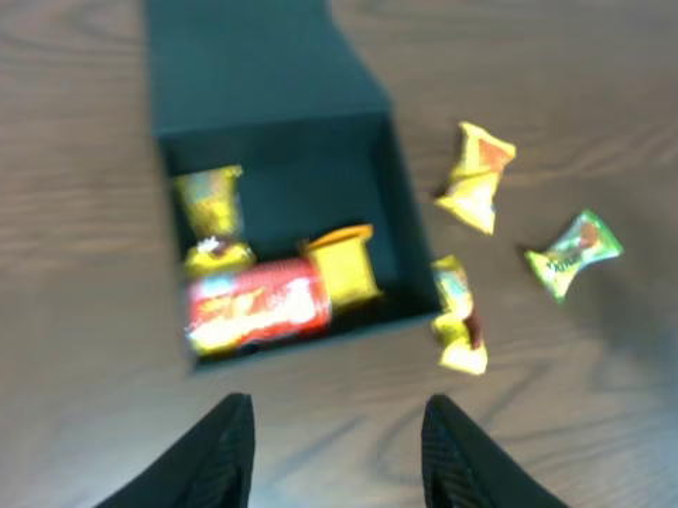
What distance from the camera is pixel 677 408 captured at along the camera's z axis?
1.504ft

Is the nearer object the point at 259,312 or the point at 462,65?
the point at 259,312

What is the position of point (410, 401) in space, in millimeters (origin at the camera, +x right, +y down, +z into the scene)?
(63, 131, 408)

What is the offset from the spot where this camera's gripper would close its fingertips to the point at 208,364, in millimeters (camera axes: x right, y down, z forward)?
(-89, 43, 222)

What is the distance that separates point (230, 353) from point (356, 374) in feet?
0.40

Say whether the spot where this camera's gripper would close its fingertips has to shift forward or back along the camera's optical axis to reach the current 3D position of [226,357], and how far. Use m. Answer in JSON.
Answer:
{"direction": "forward", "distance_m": 0.221}

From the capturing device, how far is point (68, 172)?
0.40 meters

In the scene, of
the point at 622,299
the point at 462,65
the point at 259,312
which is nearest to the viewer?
the point at 259,312

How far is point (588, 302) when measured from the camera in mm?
472

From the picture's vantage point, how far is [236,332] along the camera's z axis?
33.5 cm

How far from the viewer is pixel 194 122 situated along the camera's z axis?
35.3cm

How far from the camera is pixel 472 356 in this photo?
15.86 inches

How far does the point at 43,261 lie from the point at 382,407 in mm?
314

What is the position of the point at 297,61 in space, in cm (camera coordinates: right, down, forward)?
(-3.9, -18.2, 43.2)

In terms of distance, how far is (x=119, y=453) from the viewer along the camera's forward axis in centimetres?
35.3

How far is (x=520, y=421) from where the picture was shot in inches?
16.66

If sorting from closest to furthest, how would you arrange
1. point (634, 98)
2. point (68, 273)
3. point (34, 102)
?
point (68, 273) < point (34, 102) < point (634, 98)

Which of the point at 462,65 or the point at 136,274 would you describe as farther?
the point at 462,65

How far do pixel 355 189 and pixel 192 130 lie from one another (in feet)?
0.54

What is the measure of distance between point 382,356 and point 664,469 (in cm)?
29.8

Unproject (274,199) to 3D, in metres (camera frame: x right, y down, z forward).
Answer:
(-0.061, -0.051, 0.432)

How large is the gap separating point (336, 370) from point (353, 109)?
224 mm

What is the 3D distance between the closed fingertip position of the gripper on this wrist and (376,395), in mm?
323

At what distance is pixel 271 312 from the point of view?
1.120ft

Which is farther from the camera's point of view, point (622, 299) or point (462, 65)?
point (462, 65)

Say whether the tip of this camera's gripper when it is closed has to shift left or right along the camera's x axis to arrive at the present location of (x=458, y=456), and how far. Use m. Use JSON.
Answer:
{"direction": "right", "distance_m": 0.019}

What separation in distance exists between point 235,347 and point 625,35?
2.047 ft
